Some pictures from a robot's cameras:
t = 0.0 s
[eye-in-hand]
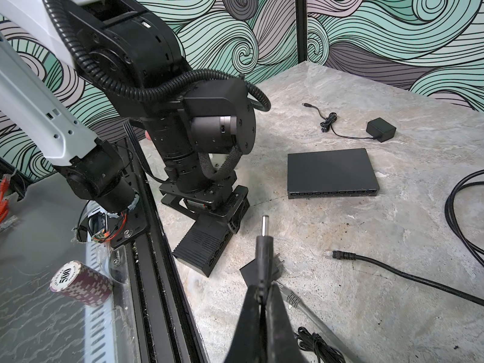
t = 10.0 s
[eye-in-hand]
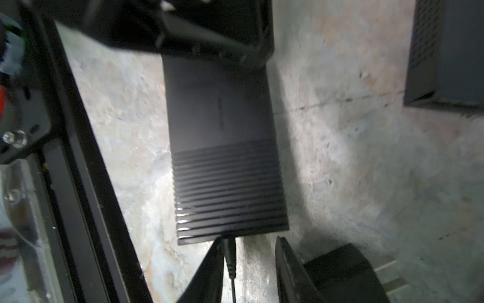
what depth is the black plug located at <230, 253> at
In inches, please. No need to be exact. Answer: Approx. 4in
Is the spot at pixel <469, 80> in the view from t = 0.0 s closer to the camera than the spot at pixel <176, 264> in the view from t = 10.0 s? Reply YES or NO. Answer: NO
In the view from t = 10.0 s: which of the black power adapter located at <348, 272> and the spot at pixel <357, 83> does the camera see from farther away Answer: The spot at pixel <357, 83>
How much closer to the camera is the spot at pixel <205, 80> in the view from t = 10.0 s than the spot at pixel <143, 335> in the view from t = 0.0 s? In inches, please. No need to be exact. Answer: 8in
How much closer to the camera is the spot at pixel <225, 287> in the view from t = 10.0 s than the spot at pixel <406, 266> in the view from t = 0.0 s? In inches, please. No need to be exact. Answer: 6in
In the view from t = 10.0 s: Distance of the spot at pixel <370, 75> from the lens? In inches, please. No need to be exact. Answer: Approx. 5in
